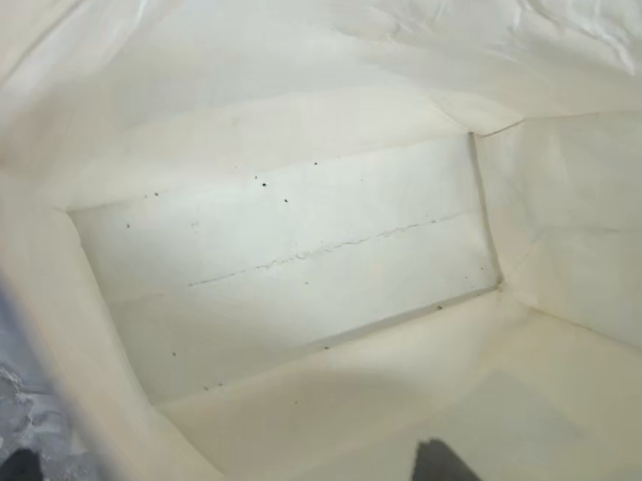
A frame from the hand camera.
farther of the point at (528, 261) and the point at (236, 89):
The point at (528, 261).
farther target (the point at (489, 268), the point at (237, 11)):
The point at (489, 268).
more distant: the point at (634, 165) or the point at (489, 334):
The point at (489, 334).
